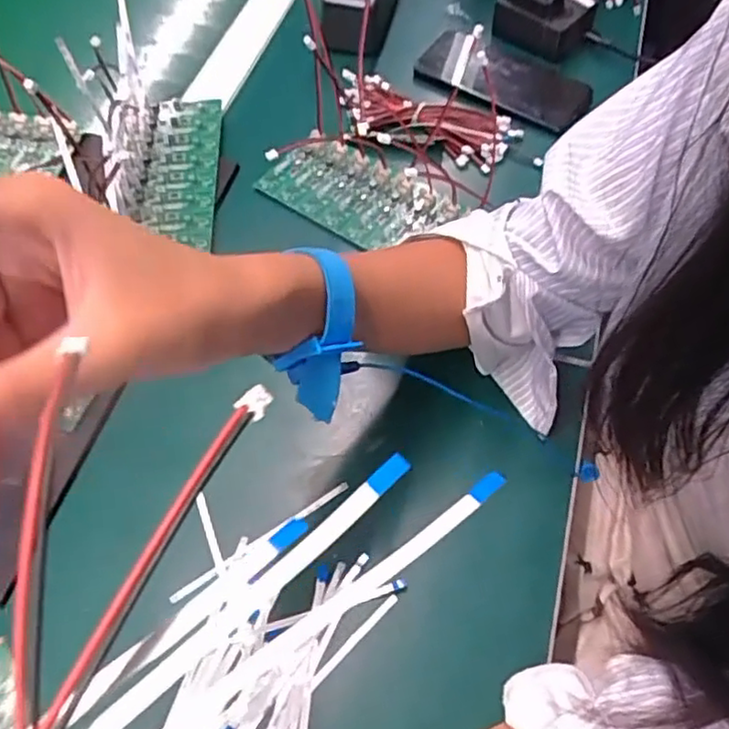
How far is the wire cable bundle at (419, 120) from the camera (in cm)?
55.7
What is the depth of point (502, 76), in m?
0.599
